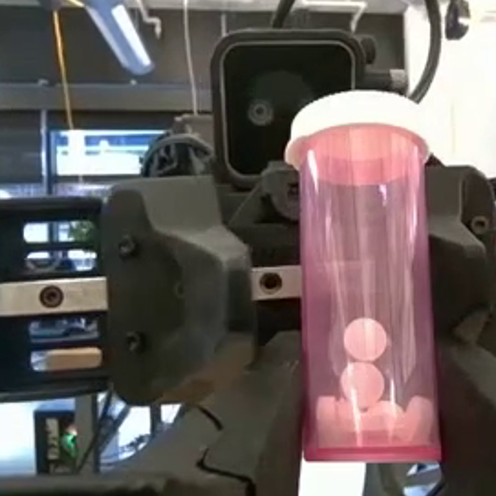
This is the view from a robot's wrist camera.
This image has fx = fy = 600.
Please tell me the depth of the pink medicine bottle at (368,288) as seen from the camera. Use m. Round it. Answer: Along the camera's viewing axis, the pink medicine bottle at (368,288) is 0.09 meters out.
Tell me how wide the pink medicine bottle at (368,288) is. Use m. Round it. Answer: To grasp the pink medicine bottle at (368,288), the gripper must open about 0.02 meters.
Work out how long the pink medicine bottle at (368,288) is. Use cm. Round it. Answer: The maximum extent of the pink medicine bottle at (368,288) is roughly 6 centimeters.
